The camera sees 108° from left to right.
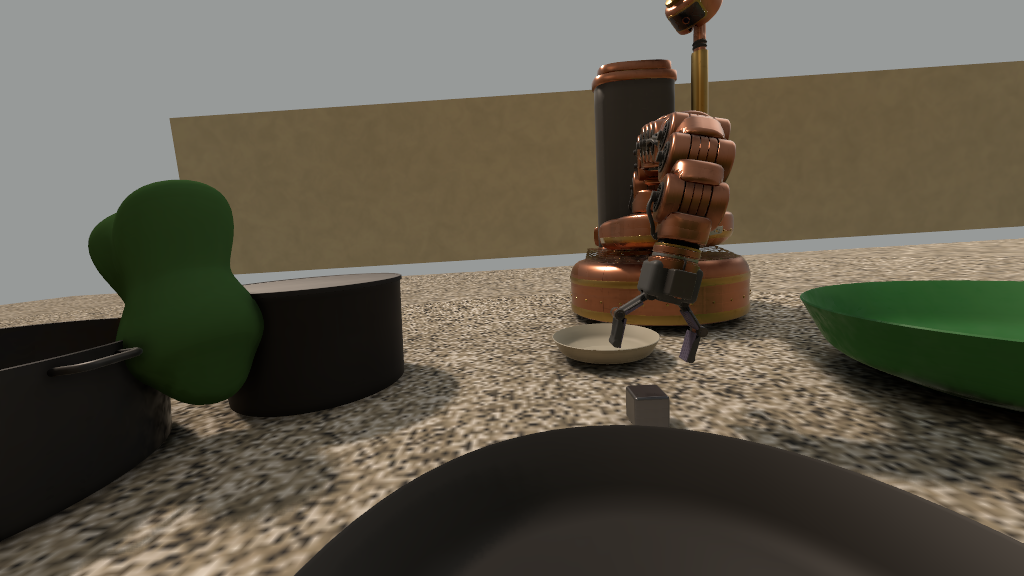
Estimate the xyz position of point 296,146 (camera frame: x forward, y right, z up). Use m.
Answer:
(6.171, -3.530, 2.318)

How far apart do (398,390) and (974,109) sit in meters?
9.78

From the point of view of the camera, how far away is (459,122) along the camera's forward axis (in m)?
6.11

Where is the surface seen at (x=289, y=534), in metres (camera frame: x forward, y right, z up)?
(0.380, -0.224, -0.249)

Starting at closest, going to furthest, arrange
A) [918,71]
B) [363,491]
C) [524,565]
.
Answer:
1. [524,565]
2. [363,491]
3. [918,71]

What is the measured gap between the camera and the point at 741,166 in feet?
20.23

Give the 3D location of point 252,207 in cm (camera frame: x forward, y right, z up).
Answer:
(629.8, -433.8, 134.6)

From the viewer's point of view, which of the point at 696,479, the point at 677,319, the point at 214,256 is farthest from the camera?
the point at 677,319

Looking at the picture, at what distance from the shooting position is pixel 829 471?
0.29 meters

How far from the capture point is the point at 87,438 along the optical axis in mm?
457

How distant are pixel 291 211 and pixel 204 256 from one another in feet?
21.96

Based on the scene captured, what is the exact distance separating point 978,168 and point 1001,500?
9.43 m

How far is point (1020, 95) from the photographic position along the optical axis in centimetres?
600.3

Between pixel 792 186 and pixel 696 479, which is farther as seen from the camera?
pixel 792 186

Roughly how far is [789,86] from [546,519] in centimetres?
794.9

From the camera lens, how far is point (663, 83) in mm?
1317

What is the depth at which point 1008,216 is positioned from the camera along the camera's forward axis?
20.468ft

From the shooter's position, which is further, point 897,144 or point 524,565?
point 897,144

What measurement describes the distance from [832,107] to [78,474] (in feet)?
28.04

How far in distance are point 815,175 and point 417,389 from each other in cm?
776.7

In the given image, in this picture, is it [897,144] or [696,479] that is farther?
[897,144]

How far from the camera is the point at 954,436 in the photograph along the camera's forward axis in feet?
1.56

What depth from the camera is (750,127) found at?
6.09 meters
